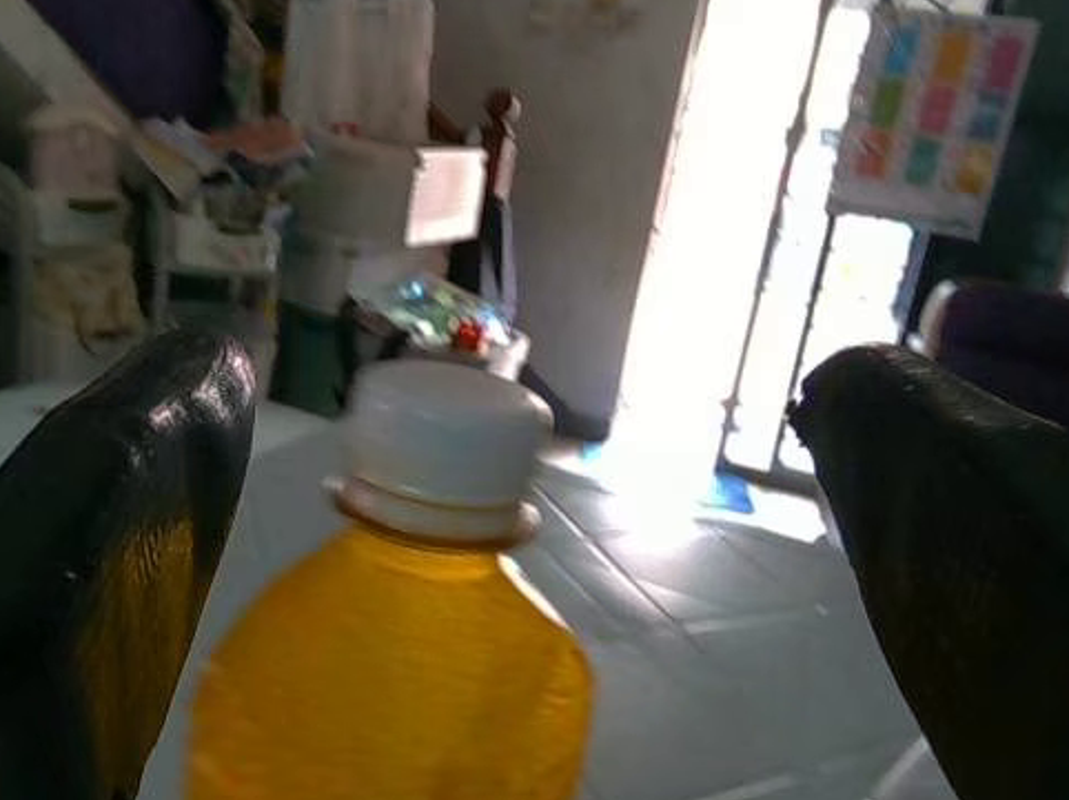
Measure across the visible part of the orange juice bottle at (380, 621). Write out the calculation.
Actual size: about 5.0 cm
Endpoints: (248, 605), (580, 647)
Size in pixels = sqrt((580 - 248)^2 + (647 - 605)^2) = 335 px
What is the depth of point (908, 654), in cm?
8.1
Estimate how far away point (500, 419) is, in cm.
12.3
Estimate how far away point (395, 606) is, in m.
0.126
